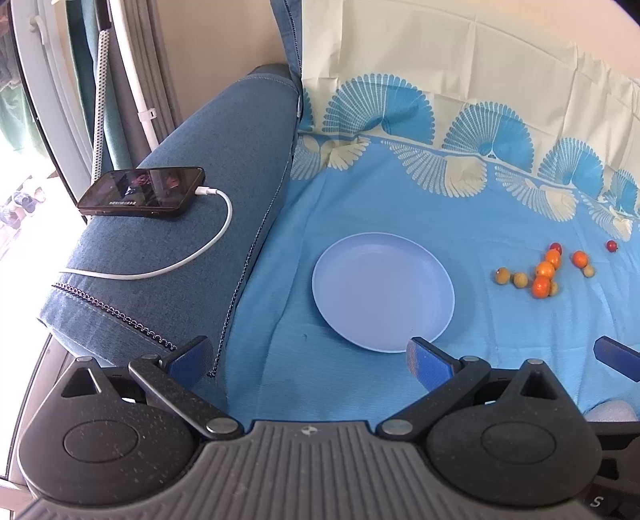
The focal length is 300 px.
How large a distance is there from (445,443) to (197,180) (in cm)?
30.9

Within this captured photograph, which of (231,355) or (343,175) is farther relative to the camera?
(343,175)

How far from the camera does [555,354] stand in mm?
322

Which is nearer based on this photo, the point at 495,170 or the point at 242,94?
the point at 242,94

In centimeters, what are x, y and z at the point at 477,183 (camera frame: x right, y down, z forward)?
(36.3, -18.6, 56.5)

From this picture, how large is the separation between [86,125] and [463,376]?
96.2cm

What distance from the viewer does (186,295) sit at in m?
0.254

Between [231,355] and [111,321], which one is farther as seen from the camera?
[231,355]

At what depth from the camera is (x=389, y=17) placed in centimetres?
45.3

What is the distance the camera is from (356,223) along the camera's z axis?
0.483 m

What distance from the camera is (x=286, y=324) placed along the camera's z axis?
36.3cm

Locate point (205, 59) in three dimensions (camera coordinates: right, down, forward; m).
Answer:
(-0.332, -0.644, 0.712)

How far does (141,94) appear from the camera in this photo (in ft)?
1.820

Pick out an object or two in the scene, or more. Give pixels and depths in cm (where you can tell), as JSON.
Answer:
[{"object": "white charging cable", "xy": [192, 256]}, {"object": "blue sofa armrest", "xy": [224, 159], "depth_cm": 36.0}, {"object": "cloth", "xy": [440, 64], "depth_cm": 49.9}, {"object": "phone", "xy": [142, 193], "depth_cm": 27.6}, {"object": "pale blue plate", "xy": [340, 303], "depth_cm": 38.1}]

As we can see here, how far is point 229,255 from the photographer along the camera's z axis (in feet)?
1.080

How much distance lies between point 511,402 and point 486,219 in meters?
0.540

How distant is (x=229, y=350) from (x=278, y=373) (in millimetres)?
68

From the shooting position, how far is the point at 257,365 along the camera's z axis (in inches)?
13.02
